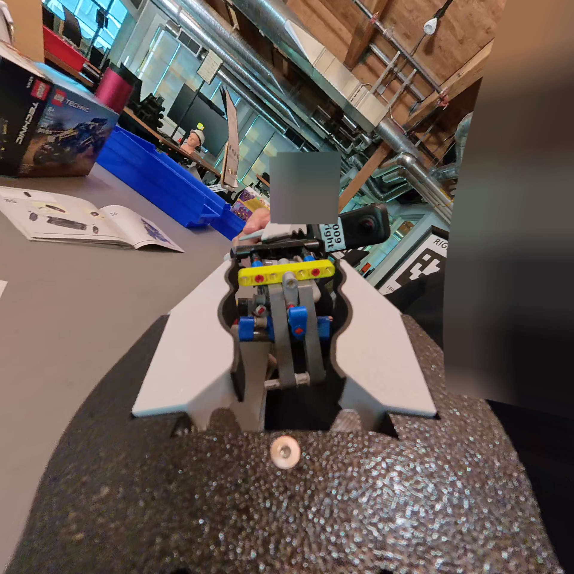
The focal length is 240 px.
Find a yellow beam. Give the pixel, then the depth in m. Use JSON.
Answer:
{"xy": [323, 271], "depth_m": 0.136}

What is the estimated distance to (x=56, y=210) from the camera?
12.70 inches

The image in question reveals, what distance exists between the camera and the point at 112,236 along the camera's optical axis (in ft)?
1.175

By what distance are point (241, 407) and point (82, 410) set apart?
238 millimetres

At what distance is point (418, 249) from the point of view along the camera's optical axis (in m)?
0.840

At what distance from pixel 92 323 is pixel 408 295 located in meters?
0.447

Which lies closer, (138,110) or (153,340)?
(153,340)

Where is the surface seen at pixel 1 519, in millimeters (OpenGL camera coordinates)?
(-139, -113, -117)

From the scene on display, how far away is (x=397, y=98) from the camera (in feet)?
12.054

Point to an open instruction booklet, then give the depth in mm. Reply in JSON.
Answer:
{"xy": [77, 220], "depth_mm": 333}

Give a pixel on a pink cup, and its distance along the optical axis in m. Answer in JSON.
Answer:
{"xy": [113, 87], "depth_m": 0.599}

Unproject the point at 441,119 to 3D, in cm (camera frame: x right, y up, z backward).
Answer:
(225.4, 245.1, -351.6)

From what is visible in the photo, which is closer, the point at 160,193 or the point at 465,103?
the point at 160,193

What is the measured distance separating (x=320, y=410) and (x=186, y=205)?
1.904 feet

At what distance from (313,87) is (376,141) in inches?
81.77

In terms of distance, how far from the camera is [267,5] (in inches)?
114.70

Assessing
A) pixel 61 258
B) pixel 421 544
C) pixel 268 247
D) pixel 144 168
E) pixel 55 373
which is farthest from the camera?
pixel 144 168

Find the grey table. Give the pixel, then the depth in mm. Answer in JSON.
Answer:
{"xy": [77, 310], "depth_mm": 236}

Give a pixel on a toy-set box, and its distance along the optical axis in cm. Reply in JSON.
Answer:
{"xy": [46, 124], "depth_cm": 32.9}

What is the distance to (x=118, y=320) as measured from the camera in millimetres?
259

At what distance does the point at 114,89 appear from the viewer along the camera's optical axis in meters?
0.601

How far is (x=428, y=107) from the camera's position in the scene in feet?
9.986
